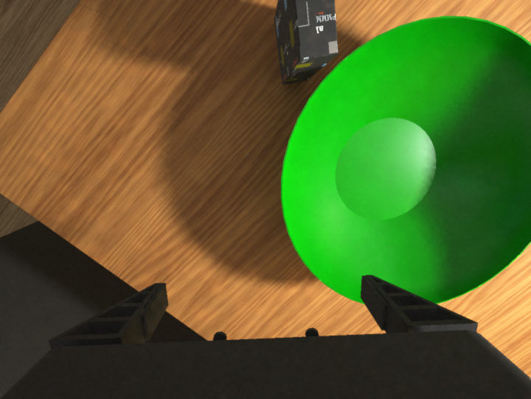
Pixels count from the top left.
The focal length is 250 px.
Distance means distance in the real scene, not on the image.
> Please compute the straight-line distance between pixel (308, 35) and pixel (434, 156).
0.190 m.
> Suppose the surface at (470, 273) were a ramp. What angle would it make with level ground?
62°.
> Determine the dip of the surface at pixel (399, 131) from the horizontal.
0°.
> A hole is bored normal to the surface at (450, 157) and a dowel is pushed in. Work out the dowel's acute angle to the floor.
57°.
